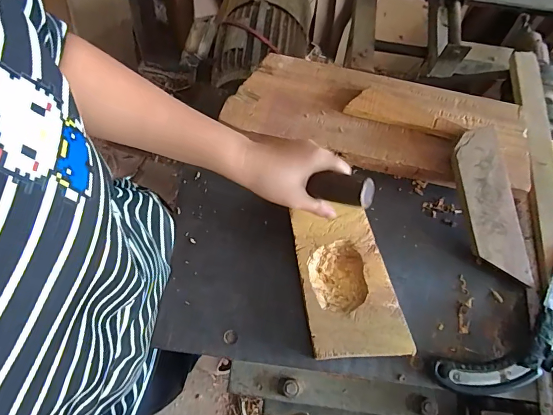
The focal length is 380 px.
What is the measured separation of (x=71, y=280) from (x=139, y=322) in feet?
0.626

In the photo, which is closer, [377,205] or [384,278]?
[384,278]

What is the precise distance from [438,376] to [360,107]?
36.7 centimetres

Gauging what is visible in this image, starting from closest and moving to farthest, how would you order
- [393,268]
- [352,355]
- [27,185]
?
[27,185] < [352,355] < [393,268]

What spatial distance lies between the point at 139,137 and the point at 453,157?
1.310ft

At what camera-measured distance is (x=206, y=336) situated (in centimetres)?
49.3

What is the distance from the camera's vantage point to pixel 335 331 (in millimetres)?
477

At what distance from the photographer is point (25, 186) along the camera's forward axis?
0.169 m

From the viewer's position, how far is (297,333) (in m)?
0.493

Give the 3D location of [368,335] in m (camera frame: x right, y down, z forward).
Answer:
(0.115, 0.160, 0.475)

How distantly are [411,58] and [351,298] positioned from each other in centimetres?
63.1

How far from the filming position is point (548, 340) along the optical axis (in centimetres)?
47.2

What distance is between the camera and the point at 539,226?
53.0cm

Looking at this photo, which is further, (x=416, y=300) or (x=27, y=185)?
(x=416, y=300)

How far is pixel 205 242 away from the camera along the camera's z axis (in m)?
0.531

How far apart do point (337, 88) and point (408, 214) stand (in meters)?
0.213

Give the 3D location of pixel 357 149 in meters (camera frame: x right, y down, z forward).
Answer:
(0.115, -0.082, 0.539)

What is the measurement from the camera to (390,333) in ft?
1.565

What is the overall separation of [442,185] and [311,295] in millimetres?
261

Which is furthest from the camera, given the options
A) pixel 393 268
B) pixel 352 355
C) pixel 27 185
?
pixel 393 268

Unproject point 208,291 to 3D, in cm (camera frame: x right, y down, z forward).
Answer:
(-9.1, 11.2, 51.1)

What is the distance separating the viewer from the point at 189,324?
19.58 inches
